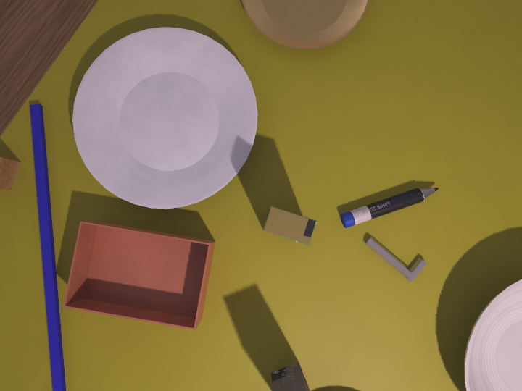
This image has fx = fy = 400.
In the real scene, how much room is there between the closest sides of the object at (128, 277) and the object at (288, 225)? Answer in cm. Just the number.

4.9

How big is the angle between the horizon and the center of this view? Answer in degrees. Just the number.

86

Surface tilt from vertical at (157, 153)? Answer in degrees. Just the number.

90

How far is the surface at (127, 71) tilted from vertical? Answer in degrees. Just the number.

64

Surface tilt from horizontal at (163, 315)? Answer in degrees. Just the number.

89

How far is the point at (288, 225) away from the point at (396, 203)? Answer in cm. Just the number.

13.6

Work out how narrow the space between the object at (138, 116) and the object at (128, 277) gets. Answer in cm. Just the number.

2.2

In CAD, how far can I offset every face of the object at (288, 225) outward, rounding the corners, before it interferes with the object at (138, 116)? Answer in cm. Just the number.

4.6

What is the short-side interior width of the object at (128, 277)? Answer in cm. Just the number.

7.5

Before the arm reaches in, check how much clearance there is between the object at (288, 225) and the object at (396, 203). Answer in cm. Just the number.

3.5

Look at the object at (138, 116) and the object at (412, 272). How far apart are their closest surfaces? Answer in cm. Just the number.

14.4

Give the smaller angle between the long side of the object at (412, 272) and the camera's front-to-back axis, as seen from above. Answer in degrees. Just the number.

48

